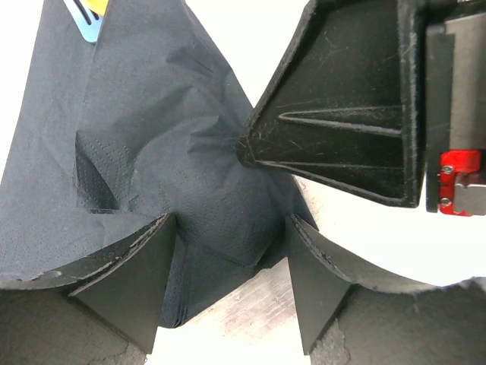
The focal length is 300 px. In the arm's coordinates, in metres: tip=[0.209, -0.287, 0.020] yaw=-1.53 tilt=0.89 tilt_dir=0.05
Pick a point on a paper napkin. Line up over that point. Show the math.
Paper napkin: at (152, 144)
Going straight down, the gripper lands at: (231, 220)
Offset right in the image ≈ -0.038 m
Offset up in the image ≈ 0.037 m
Image right, in the arm's axes = (cos(yaw), sin(yaw)) = (cos(-1.53), sin(-1.53)) = (0.041, -0.999)
Image up, in the arm's axes = (-sin(yaw), cos(yaw)) = (0.999, 0.041)
Move = offset right × image right + offset up × image up = -0.038 × (0.041, -0.999) + 0.037 × (0.999, 0.041) = (0.035, 0.039) m
Target = tip + move = (0.209, -0.287) + (0.035, 0.039) = (0.244, -0.248) m
Distance to move = √(0.035² + 0.039²) = 0.052 m
Lined up before the move (within 0.02 m)? 0.052 ≥ 0.02, so no
